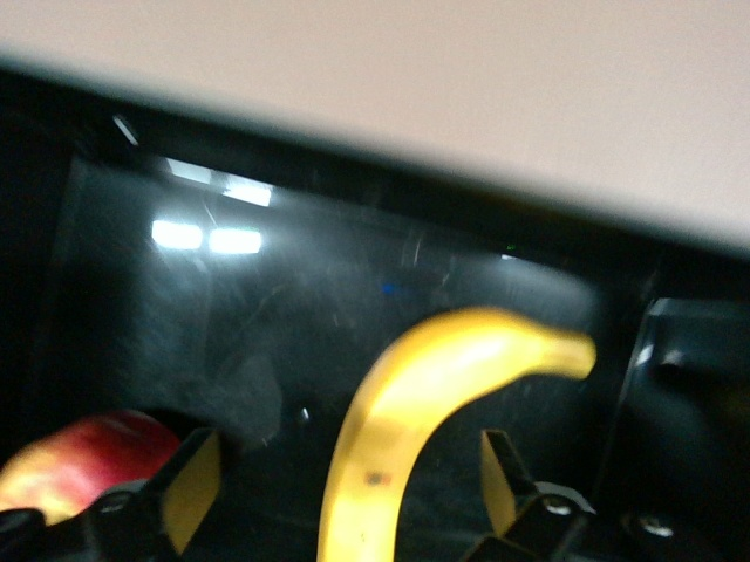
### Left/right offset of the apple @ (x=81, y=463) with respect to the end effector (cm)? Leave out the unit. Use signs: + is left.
+10.8

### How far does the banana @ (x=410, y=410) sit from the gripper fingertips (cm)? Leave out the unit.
3.6

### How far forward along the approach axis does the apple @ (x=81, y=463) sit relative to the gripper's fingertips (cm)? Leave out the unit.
1.4

